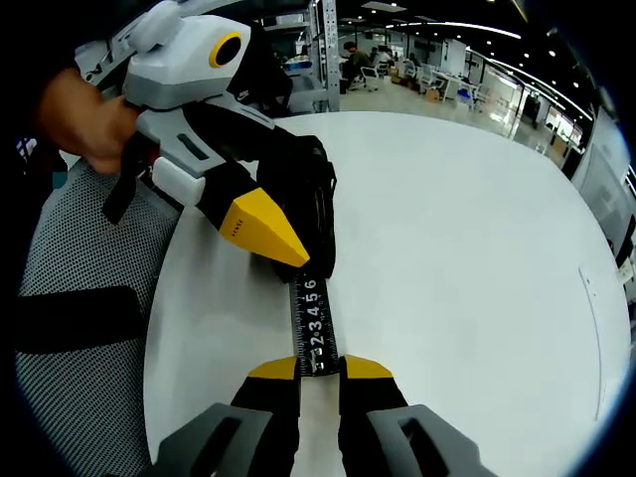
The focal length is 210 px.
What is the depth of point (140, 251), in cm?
17.5
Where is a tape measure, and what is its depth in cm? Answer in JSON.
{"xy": [314, 337], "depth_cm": 11.5}
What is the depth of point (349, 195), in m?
0.214
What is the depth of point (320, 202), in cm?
13.2
